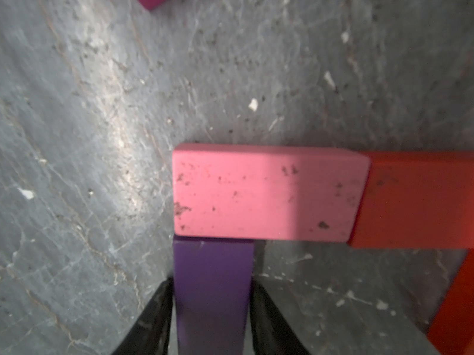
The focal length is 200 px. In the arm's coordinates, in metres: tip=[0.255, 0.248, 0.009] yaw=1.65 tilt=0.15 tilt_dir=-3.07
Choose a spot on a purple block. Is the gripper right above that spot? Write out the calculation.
Purple block: at (212, 292)
Going straight down, the gripper lands at: (214, 291)
Error right in the image ~ -0.001 m
Error up in the image ~ 0.013 m
Image right, in the arm's axes = (cos(yaw), sin(yaw)) = (cos(1.65), sin(1.65)) = (-0.079, 0.997)
Image up, in the arm's axes = (-sin(yaw), cos(yaw)) = (-0.997, -0.079)
Move = error right * image right + error up * image up = -0.001 * (-0.079, 0.997) + 0.013 * (-0.997, -0.079) = (-0.013, -0.002) m
Goal = tip + move = (0.255, 0.248) + (-0.013, -0.002) = (0.242, 0.246) m
Length of the move = sqrt((-0.013)**2 + (-0.002)**2) = 0.013 m
Lined up (within 0.02 m)? 0.013 < 0.02, so yes
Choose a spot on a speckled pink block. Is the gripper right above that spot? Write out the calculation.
Speckled pink block: at (266, 193)
Going straight down, the gripper lands at: (214, 291)
Error right in the image ~ 0.016 m
Error up in the image ~ 0.053 m
Image right, in the arm's axes = (cos(yaw), sin(yaw)) = (cos(1.65), sin(1.65)) = (-0.079, 0.997)
Image up, in the arm's axes = (-sin(yaw), cos(yaw)) = (-0.997, -0.079)
Move = error right * image right + error up * image up = 0.016 * (-0.079, 0.997) + 0.053 * (-0.997, -0.079) = (-0.054, 0.012) m
Goal = tip + move = (0.255, 0.248) + (-0.054, 0.012) = (0.201, 0.260) m
Length of the move = sqrt((-0.054)**2 + 0.012**2) = 0.055 m
Lined up (within 0.02 m)? 0.055 >= 0.02, so no
